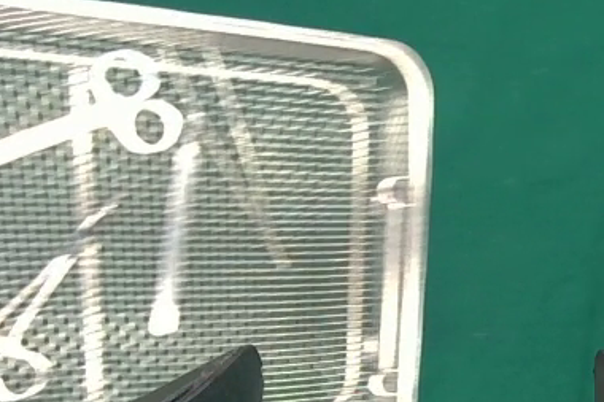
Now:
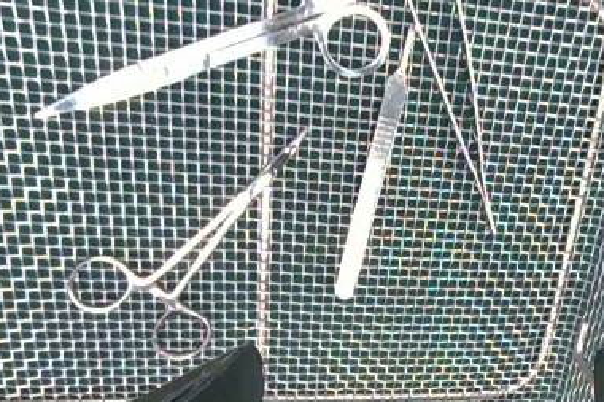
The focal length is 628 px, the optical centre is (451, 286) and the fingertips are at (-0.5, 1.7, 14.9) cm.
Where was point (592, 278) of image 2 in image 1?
[377, 302]
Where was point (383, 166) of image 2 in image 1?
[186, 220]
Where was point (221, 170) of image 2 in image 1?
[43, 233]
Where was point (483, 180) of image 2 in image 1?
[272, 227]
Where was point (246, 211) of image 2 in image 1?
[68, 265]
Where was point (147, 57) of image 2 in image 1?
out of view
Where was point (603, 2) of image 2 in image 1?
[346, 88]
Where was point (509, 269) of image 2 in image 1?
[303, 300]
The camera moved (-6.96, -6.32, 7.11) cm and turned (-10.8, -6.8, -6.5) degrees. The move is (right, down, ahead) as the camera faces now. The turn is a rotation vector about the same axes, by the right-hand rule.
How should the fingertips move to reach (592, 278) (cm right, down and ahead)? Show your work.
In image 1: (377, 302)
Lens distortion: small
With the camera's turn undone = (377, 302) rotated by (10.8, 6.8, 6.5) degrees = (457, 179)
Shift in x = 457 − 592 = -135 px
Pixels from centre = 457 − 451 = 6 px
Depth = (focal length × move right − pixels from centre × move ahead) ÷ shift = (628 × (-6.96) − 6 × 7.11) ÷ (-135) = (-4370.88 − 42.66) ÷ (-135) = -4413.54 ÷ (-135) = 32.7 cm
Right of the camera = (x − centre x) × depth ÷ focal length = (592 − 451) × 32.7 ÷ 628 = 7.3 cm
Down from the camera = (y − centre y) × depth ÷ focal length = (278 − 286) × 32.7 ÷ 628 = -0.4 cm
Offset = (right, down, depth) − fingertips = (7.3, -0.4, 32.7) − (-0.5, 1.7, 14.9) = (7.8, -2.1, 17.8) cm
Between the fingers? no
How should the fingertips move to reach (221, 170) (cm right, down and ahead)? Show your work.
In image 1: (43, 233)
Lens distortion: small
With the camera's turn undone = (43, 233) rotated by (10.8, 6.8, 6.5) degrees = (143, 77)
Shift in y = 77 − 170 = -93 px
Pixels from centre = 77 − 286 = -209 px
Depth = (focal length × move down − pixels from centre × move ahead) ÷ shift = (628 × (-6.32) − (-209) × 7.11) ÷ (-93) = (-3968.96 − (-1485.99)) ÷ (-93) = -2482.97 ÷ (-93) = 26.7 cm
Right of the camera = (x − centre x) × depth ÷ focal length = (221 − 451) × 26.7 ÷ 628 = -9.8 cm
Down from the camera = (y − centre y) × depth ÷ focal length = (170 − 286) × 26.7 ÷ 628 = -4.9 cm
Offset = (right, down, depth) − fingertips = (-9.8, -4.9, 26.7) − (-0.5, 1.7, 14.9) = (-9.3, -6.6, 11.8) cm
Between the fingers? no
